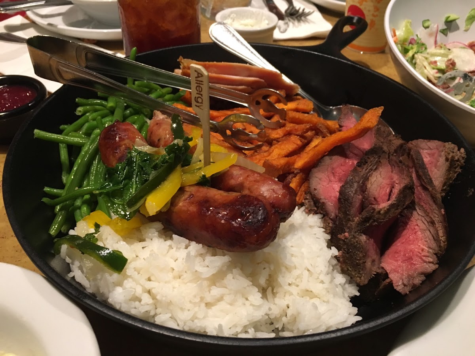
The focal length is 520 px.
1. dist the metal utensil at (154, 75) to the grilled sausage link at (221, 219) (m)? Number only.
0.172
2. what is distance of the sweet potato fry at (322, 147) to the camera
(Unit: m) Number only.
0.409
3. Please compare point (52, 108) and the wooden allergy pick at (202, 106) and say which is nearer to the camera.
wooden allergy pick at (202, 106)
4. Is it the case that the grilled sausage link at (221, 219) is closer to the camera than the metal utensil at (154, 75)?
Yep.
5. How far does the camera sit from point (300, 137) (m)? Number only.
0.435
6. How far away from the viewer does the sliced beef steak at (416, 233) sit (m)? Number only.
0.366
